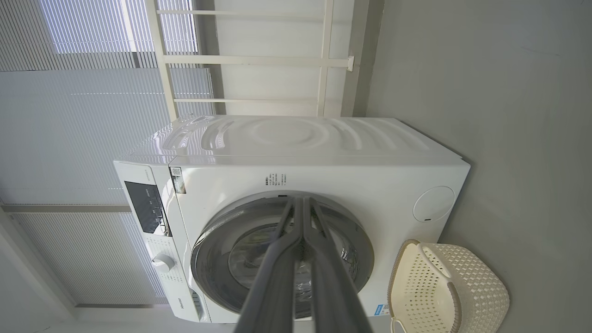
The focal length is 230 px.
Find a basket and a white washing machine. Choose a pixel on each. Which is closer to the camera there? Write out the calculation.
Basket: pixel (430, 285), depth ≈ 60.6 cm
White washing machine: pixel (212, 175), depth ≈ 46.1 cm
Depths: 46.1 < 60.6
Answer: white washing machine
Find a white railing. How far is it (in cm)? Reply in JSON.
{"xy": [323, 63], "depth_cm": 101.8}
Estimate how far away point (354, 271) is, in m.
0.564
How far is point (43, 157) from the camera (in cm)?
124.9
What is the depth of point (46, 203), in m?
1.384
